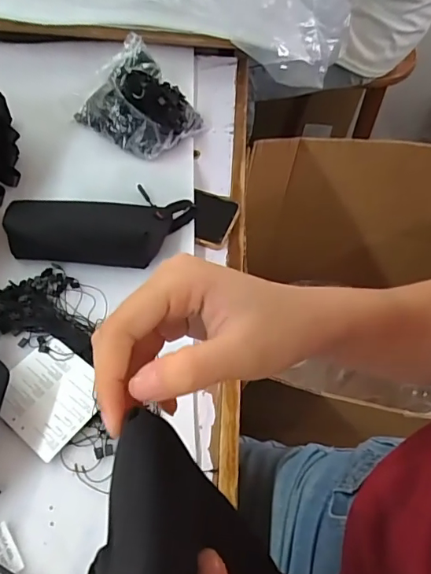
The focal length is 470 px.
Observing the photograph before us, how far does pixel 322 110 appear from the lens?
5.505 feet

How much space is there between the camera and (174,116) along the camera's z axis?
63.9 centimetres

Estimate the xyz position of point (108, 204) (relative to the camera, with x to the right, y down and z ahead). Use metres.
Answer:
(-0.128, -0.098, 0.551)

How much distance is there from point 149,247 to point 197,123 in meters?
0.259

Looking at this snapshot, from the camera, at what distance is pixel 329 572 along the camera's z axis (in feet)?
1.119

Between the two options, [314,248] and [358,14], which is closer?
[358,14]

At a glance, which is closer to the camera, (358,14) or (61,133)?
(61,133)

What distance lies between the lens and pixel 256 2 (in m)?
0.730

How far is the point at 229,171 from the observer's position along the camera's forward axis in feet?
2.128

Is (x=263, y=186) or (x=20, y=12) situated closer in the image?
(x=20, y=12)

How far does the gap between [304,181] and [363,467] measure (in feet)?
2.379

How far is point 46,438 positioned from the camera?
1.319ft

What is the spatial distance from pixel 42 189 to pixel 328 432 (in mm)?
525

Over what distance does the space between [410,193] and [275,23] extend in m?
0.514

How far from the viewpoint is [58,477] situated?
0.386m

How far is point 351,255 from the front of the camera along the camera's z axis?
1.206 metres

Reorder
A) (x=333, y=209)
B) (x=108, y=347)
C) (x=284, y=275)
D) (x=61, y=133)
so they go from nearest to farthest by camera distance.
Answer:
(x=108, y=347), (x=61, y=133), (x=333, y=209), (x=284, y=275)

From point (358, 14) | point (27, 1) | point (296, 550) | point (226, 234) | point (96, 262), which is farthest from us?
point (358, 14)

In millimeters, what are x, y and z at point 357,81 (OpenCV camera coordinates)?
(302, -442, 1069)

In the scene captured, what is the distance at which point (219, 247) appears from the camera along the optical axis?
56.4cm

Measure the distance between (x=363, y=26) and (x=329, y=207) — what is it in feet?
1.140

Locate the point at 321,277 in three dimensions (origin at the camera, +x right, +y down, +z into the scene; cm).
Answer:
(27.2, -2.1, 124.9)

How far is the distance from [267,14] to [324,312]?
0.636 m
